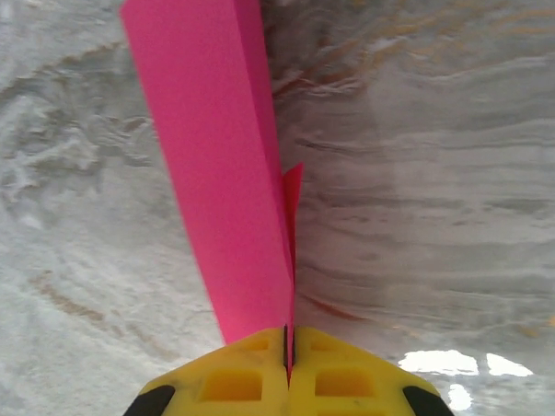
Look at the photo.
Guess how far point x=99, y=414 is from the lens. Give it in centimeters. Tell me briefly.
Roughly 20.8 cm.
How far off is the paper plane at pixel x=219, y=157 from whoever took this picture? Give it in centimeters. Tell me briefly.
About 13.9 cm.
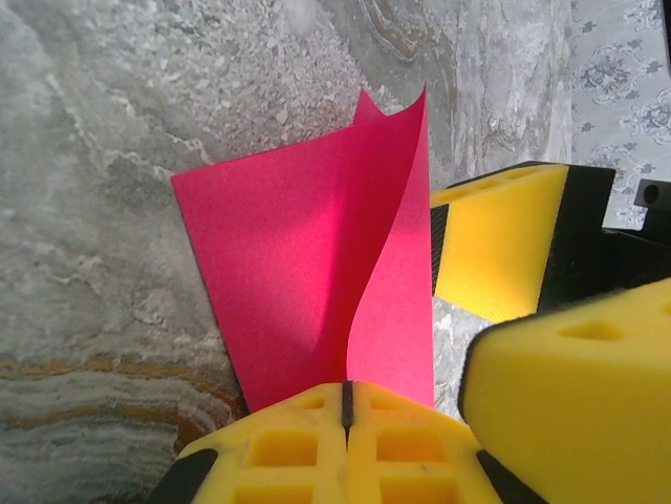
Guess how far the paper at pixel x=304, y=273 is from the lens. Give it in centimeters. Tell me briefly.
Roughly 9.1 cm.
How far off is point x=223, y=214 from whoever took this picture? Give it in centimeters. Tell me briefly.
About 7.7 cm.
